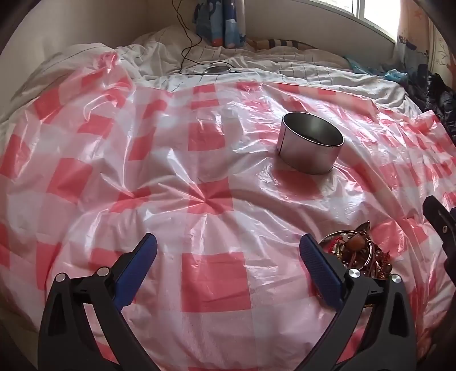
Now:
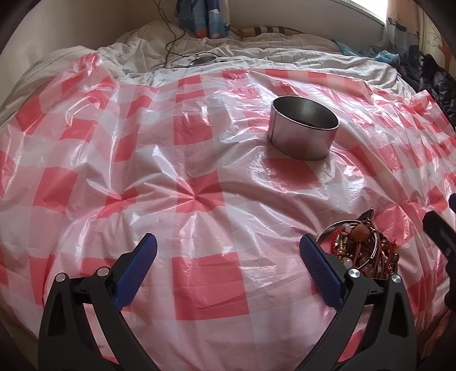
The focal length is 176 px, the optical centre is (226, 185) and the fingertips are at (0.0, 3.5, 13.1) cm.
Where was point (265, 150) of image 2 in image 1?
[273, 162]
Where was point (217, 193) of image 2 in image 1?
[227, 199]
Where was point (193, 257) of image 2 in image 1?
[202, 255]
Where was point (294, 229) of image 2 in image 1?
[296, 235]
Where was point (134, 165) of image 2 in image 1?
[148, 166]
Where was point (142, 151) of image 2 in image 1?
[157, 153]
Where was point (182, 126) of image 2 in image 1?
[197, 133]
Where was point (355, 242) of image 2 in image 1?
[351, 251]
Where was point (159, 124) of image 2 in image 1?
[174, 129]
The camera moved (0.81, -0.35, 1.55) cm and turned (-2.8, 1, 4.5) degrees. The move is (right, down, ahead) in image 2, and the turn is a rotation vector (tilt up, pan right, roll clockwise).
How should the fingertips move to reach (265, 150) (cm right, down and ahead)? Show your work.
Same point in image 1: (273, 162)
Lens distortion: small
With the camera's turn undone = (273, 162) rotated by (2.8, -1, -4.5) degrees = (268, 150)
Disparity in x = 268 − 265 = 3 px, too small to triangulate
Estimated depth ≈ 22.3 cm
Right of the camera ≈ 5.1 cm
Down from the camera ≈ -4.6 cm
Offset = (right, down, depth) − fingertips = (5.1, -4.6, 22.3) − (0.0, 3.5, 13.1) = (5.1, -8.1, 9.2) cm
If I closed now, would that point be between the fingertips? no
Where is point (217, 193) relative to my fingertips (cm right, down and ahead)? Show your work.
Same point in image 1: (227, 199)
Lens distortion: small
With the camera's turn undone = (227, 199) rotated by (2.8, -1, -4.5) degrees = (225, 190)
Disparity in x = 225 − 217 = 8 px, too small to triangulate
Estimated depth ≈ 19.3 cm
Right of the camera = (x − centre x) × depth ÷ focal length = (217 − 226) × 19.3 ÷ 176 = -1.0 cm
Down from the camera = (y − centre y) × depth ÷ focal length = (193 − 185) × 19.3 ÷ 176 = 0.9 cm
Offset = (right, down, depth) − fingertips = (-1.0, 0.9, 19.3) − (0.0, 3.5, 13.1) = (-1.0, -2.6, 6.2) cm
If I closed now, would that point be between the fingertips? no
